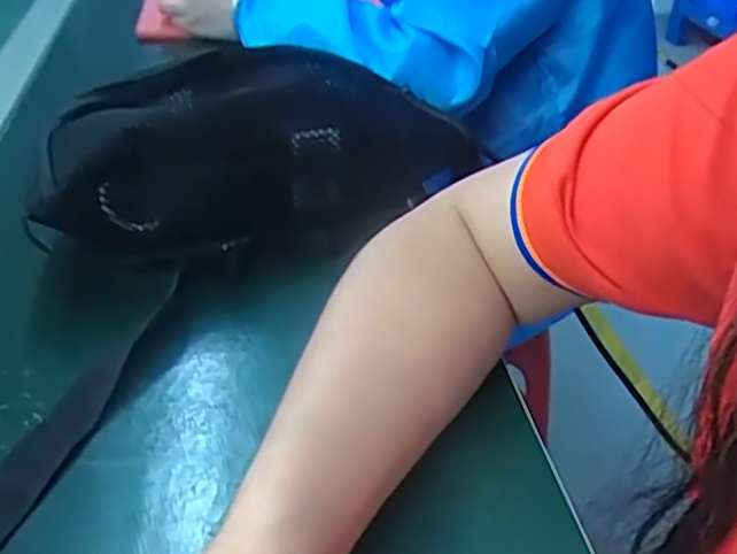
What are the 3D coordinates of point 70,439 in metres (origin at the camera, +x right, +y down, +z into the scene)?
(-0.128, 0.070, 0.331)

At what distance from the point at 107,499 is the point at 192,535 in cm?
4.1

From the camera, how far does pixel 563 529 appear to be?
1.003 ft

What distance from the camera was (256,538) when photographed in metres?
0.224

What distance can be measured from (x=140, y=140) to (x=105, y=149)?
0.020 m

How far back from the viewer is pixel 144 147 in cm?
42.7

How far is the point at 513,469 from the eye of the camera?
1.062 feet

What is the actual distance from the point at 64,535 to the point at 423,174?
0.309 m

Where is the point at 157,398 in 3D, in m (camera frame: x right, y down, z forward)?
(-0.098, 0.056, 0.357)

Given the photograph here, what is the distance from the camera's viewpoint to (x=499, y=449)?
1.083ft

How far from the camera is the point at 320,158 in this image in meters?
0.469

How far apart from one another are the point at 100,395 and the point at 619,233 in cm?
23.5

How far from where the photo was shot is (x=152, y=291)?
0.429 metres

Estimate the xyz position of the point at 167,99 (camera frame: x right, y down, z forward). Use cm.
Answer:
(-11.9, -10.5, 45.5)

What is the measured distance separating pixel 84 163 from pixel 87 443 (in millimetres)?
155

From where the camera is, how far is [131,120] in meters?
0.432

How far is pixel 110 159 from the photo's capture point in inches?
16.44

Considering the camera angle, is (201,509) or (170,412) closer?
(201,509)

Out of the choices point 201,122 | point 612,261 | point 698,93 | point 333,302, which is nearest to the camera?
point 698,93

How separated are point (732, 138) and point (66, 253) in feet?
1.069

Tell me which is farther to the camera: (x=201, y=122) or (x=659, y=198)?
(x=201, y=122)

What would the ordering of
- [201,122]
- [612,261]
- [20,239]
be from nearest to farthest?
[612,261]
[20,239]
[201,122]
